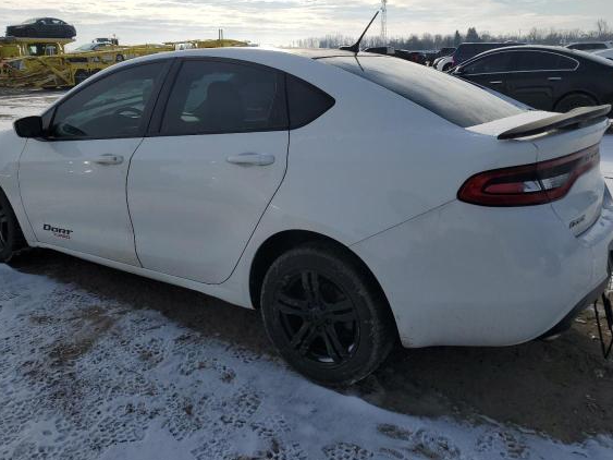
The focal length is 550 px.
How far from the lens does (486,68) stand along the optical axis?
10.2m

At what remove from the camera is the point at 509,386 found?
8.72 feet

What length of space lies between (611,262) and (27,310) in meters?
3.30

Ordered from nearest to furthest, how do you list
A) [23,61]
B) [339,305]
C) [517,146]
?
[517,146] → [339,305] → [23,61]

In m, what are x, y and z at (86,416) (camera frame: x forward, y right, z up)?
(2.45, -0.99, -0.84)

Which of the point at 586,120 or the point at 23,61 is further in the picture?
the point at 23,61

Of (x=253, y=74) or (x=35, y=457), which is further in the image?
(x=253, y=74)

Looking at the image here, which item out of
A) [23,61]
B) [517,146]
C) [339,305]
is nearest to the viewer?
[517,146]

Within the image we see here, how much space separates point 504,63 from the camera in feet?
33.0

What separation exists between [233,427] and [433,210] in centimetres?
125

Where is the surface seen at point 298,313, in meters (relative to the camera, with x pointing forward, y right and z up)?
(2.64, -0.04, -0.40)

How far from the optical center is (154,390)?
2.64 metres

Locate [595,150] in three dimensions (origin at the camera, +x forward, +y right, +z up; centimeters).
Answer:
(254, 132, 36)

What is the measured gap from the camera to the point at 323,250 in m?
2.47

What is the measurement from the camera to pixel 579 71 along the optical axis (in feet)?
30.2

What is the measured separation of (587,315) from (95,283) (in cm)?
323

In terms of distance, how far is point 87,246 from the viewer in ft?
11.6

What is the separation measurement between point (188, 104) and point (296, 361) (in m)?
1.50

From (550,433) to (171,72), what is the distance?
2635mm

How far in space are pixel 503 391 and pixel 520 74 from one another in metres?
8.44

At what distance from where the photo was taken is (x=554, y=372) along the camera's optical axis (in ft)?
9.04

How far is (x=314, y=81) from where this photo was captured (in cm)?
260
